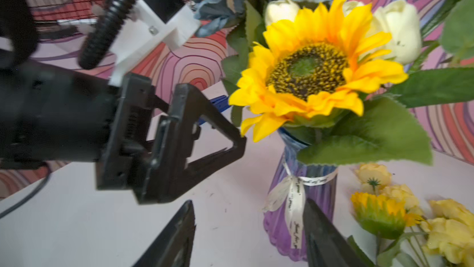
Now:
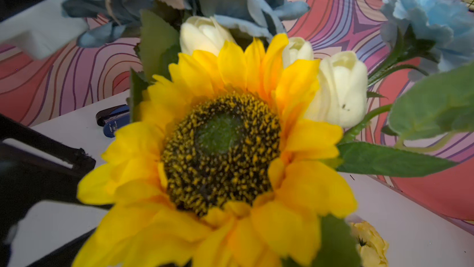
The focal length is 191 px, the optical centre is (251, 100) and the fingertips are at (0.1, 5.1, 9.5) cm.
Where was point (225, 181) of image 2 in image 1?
[315, 85]
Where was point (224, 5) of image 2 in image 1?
out of view
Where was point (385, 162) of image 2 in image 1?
[446, 86]
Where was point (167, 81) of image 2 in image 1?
[261, 45]
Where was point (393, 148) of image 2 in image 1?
[449, 67]
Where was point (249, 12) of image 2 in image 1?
out of view
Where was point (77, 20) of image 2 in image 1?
[196, 21]
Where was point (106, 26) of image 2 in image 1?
[215, 21]
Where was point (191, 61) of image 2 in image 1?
[277, 27]
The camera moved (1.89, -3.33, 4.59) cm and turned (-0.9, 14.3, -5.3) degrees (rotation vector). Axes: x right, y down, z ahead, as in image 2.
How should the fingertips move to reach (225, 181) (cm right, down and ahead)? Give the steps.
Same point in image 1: (315, 85)
Lens distortion: small
With the camera's turn undone = (315, 85) rotated by (0.9, -14.3, 5.3) degrees = (266, 86)
Shift in y = 86 − 181 = -95 px
Pixels from centre = 86 − 100 = -14 px
Depth = (focal length × move down − pixels from centre × move ahead) ÷ shift = (191 × (-3.33) − (-14) × 4.59) ÷ (-95) = (-636.03 − (-64.26)) ÷ (-95) = -571.77 ÷ (-95) = 6.0 cm
Right of the camera ≈ -0.8 cm
Down from the camera ≈ 2.4 cm
From the fingertips = (right, down, depth) − fingertips = (-0.8, 2.4, 6.0) − (0.1, 5.1, 9.5) = (-0.9, -2.7, -3.5) cm
Between the fingers? no
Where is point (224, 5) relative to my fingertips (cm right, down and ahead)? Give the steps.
Same point in image 1: out of view, so can't triangulate
Depth by eye ≈ 8.9 cm
Right of the camera ≈ -1.3 cm
Down from the camera ≈ -4.1 cm
From the fingertips = (right, down, depth) − fingertips = (-1.3, -4.1, 8.9) − (0.1, 5.1, 9.5) = (-1.4, -9.2, -0.6) cm
Between the fingers? no
